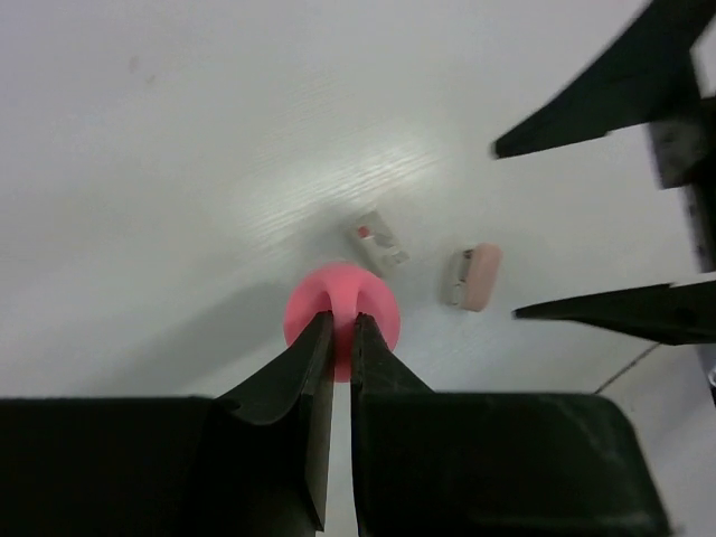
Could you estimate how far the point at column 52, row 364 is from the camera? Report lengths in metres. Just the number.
0.321
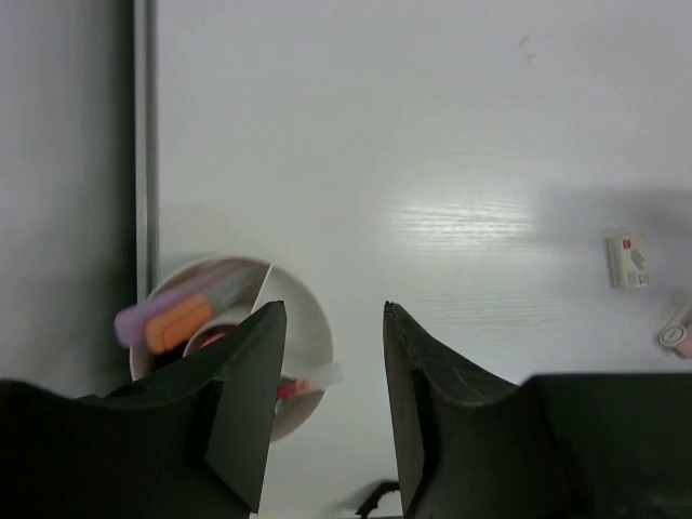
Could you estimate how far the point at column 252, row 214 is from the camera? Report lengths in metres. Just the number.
0.398
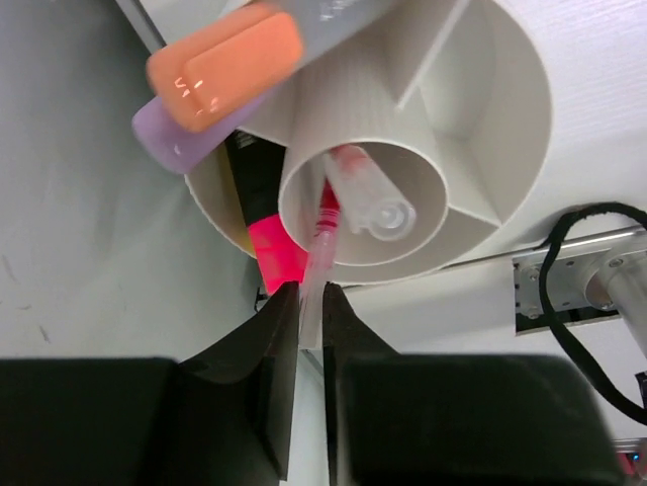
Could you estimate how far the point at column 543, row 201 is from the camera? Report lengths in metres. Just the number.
0.289
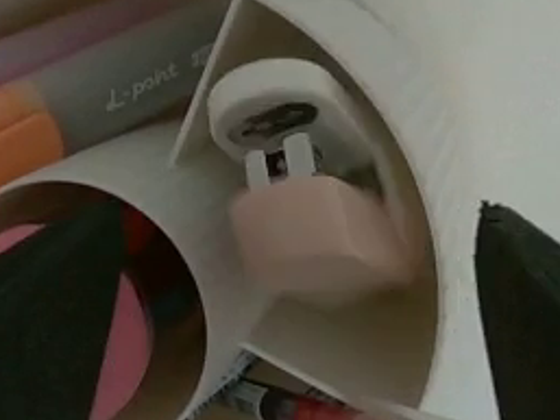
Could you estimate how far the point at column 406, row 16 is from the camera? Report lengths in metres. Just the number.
0.259
